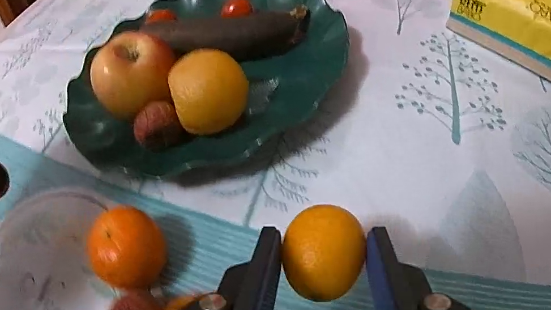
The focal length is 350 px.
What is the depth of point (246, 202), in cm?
19.6
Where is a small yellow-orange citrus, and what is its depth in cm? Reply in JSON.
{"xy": [323, 251], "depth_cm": 10.7}
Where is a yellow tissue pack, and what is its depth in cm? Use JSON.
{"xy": [523, 23], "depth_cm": 23.8}
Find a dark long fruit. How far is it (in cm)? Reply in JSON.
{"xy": [226, 34], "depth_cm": 24.7}
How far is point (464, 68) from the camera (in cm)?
26.2
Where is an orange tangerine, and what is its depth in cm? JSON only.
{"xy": [127, 247], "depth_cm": 14.4}
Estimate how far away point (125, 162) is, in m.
0.196
